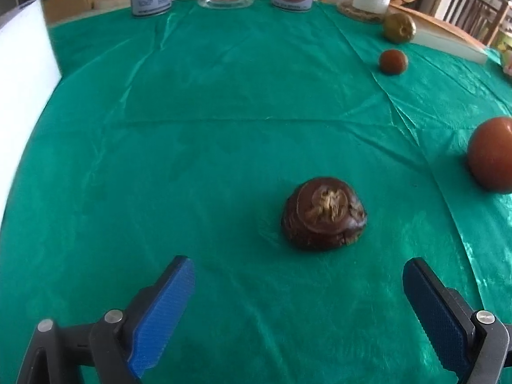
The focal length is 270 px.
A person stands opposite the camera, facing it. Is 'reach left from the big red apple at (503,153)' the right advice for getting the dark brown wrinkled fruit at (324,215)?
No.
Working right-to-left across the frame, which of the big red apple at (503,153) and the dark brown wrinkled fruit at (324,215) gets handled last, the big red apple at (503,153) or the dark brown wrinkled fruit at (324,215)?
The dark brown wrinkled fruit.
